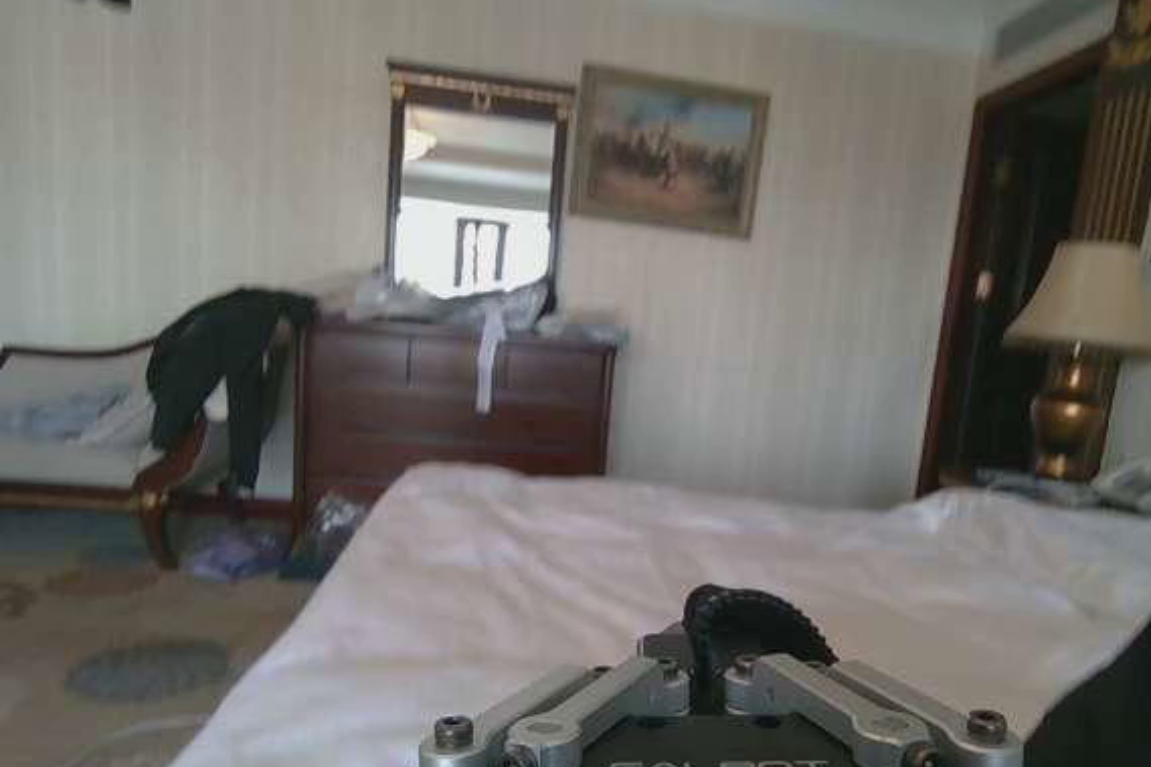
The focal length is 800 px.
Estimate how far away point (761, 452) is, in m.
3.679
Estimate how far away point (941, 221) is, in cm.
362.1
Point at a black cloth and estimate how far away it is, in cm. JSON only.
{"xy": [217, 341], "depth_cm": 250.5}
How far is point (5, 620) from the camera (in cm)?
213.7
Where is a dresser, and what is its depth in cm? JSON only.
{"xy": [389, 387], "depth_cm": 293.6}
